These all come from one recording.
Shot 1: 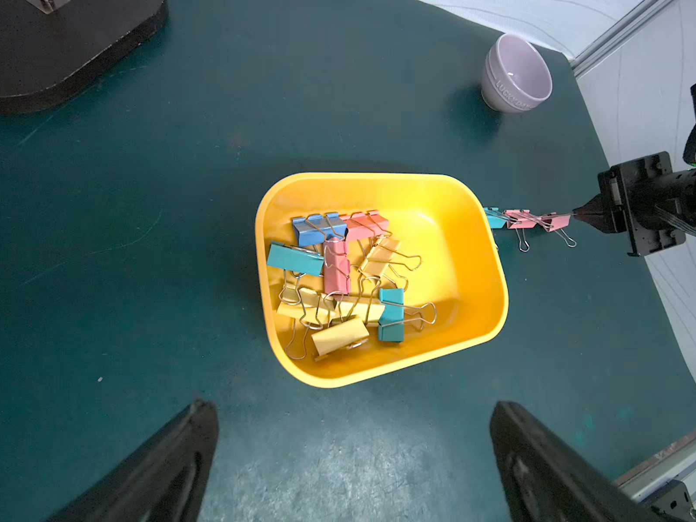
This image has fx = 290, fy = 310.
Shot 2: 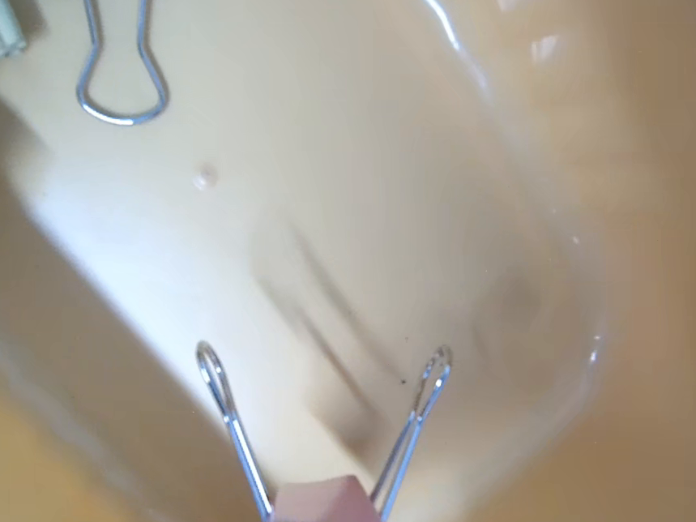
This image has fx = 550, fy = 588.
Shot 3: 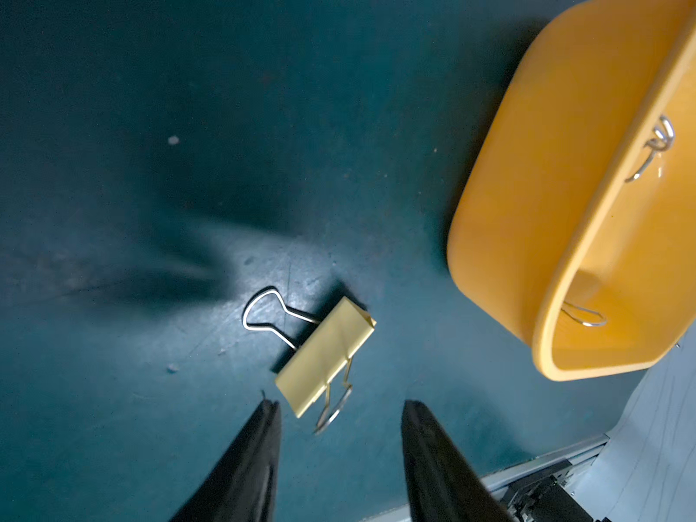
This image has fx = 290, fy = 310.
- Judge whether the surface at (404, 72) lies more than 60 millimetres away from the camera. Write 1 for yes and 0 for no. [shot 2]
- 1
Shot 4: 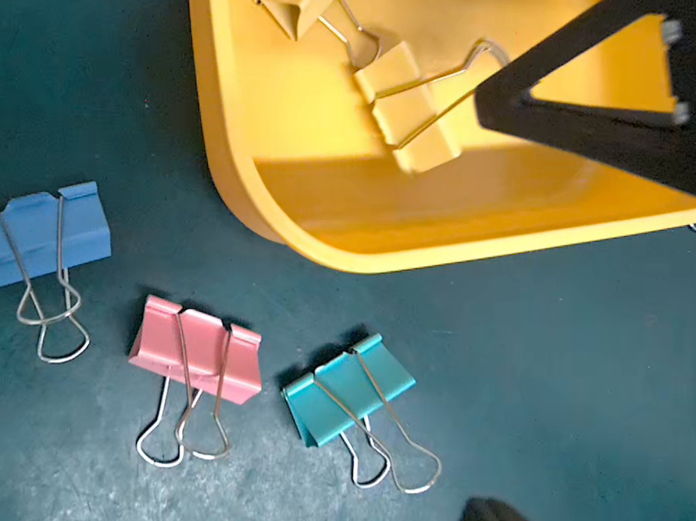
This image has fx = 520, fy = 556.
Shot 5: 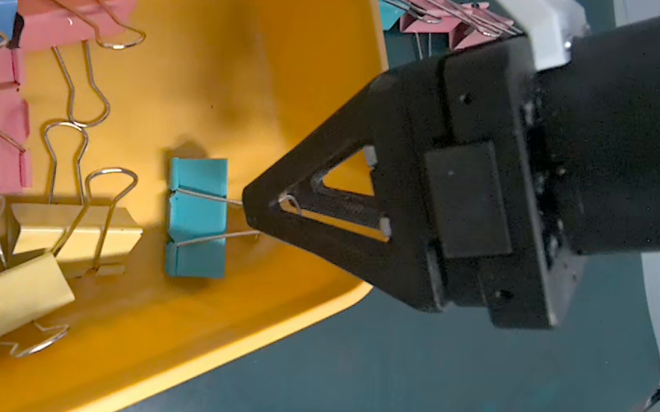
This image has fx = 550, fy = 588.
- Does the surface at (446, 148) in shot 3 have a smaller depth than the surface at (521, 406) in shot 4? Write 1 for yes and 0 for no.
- 1
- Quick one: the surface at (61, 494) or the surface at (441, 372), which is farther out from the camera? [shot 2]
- The surface at (441, 372)
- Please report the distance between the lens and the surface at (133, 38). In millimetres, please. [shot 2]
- 129 millimetres
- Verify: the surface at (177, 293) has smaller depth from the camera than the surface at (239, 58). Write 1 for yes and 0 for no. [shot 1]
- 1
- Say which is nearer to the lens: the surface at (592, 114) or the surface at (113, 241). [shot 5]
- The surface at (592, 114)
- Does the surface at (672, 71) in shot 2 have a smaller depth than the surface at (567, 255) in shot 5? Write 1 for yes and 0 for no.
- 1
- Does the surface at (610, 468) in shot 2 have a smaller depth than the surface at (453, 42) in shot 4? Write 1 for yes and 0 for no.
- 1
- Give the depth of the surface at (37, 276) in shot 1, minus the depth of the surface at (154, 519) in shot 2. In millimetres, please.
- 76 millimetres
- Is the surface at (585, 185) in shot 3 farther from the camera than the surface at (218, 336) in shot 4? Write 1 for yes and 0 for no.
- 0
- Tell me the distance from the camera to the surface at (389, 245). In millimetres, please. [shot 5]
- 183 millimetres
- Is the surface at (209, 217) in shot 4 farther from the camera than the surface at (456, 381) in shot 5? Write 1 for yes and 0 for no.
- 0
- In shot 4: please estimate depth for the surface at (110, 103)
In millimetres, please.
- 192 millimetres
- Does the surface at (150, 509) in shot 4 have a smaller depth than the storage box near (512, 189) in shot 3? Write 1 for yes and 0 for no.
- 0
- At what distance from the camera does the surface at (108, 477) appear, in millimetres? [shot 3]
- 121 millimetres
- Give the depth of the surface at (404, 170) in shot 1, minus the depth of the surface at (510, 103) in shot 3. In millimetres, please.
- 241 millimetres
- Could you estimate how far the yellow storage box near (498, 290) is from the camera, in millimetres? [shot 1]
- 302 millimetres
